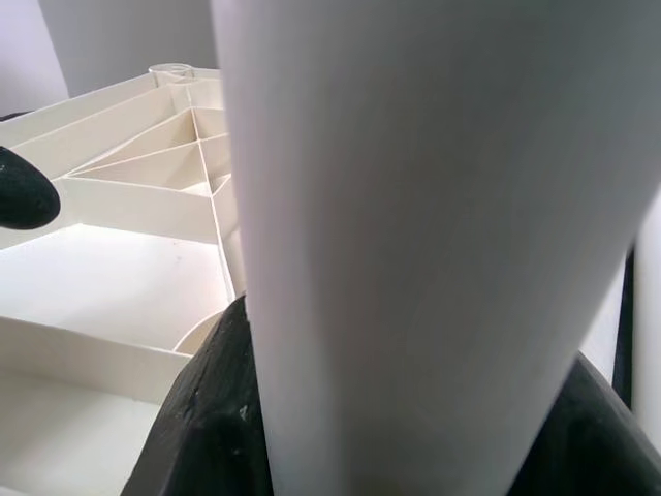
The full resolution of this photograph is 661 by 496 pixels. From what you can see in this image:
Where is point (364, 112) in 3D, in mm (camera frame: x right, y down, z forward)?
(3, -14, 43)

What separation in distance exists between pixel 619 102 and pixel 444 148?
0.062ft

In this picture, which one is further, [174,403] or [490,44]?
[174,403]

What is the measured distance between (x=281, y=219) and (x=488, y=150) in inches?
1.00

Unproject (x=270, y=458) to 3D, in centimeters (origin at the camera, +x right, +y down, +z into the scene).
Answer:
(-0.9, 3.1, 6.0)

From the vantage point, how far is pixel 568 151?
4.5 cm

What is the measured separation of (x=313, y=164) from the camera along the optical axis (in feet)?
0.156

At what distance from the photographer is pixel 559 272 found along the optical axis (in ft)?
0.173

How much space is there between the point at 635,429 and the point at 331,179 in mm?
56

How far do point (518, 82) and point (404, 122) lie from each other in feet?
0.038

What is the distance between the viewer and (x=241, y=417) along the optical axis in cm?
5.6

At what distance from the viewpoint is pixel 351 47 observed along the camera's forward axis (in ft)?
0.134

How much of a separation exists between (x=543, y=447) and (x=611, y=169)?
4.0cm

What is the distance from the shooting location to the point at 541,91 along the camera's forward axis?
4.1 cm

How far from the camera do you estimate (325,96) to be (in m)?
0.044

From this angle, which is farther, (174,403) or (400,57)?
(174,403)

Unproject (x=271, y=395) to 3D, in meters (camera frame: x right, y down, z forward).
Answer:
(-0.008, 0.021, 0.058)

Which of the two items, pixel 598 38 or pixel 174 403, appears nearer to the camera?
pixel 598 38

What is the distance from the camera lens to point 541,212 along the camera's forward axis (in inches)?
1.86

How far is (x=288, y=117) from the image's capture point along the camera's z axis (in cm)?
4.7

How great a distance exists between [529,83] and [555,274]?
0.080 feet
